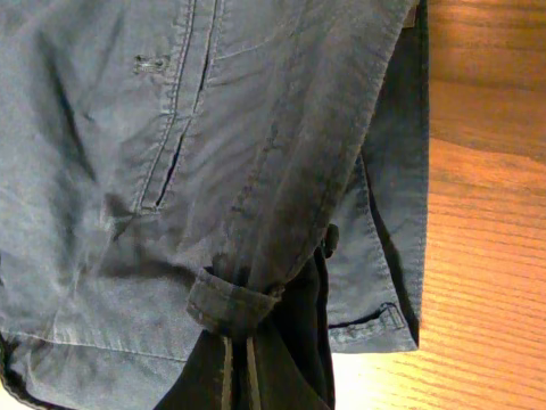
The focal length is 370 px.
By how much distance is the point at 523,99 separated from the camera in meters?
0.184

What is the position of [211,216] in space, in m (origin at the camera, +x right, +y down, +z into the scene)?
(-0.035, 0.007, 0.201)

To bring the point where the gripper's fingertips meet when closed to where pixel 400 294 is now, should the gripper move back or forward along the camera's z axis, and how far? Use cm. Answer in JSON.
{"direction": "forward", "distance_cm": 9.9}

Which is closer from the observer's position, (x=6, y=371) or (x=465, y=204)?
(x=465, y=204)

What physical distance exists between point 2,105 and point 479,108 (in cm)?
27.3

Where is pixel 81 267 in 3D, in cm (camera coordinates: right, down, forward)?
(-11.8, 3.8, 21.6)

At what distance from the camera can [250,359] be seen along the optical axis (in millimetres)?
76

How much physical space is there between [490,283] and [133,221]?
0.191 metres

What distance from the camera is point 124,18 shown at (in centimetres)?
20.5

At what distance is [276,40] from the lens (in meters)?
0.194

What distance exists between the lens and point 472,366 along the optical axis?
0.640 ft

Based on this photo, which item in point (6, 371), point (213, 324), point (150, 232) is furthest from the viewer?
point (6, 371)

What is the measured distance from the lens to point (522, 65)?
18.3cm

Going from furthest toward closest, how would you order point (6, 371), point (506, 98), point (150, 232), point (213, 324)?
point (6, 371) → point (150, 232) → point (506, 98) → point (213, 324)

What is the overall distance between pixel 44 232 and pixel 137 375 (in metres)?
0.105

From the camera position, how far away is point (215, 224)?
0.200 meters

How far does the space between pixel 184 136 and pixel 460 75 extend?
14.3 centimetres

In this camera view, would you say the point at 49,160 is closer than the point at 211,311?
No

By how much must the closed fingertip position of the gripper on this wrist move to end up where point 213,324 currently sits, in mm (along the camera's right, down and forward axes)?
(-4, -6, -8)

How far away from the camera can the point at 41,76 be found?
21.2 centimetres

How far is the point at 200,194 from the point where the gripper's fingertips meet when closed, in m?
0.120

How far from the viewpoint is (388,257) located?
19.3cm

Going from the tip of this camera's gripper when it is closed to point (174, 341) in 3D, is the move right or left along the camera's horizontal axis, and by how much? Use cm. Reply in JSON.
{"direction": "left", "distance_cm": 4.6}

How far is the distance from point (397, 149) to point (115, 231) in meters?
0.163

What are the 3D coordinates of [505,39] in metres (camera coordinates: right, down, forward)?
(0.108, -0.078, 0.183)

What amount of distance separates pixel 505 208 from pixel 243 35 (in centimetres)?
15.8

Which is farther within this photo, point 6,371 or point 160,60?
point 6,371
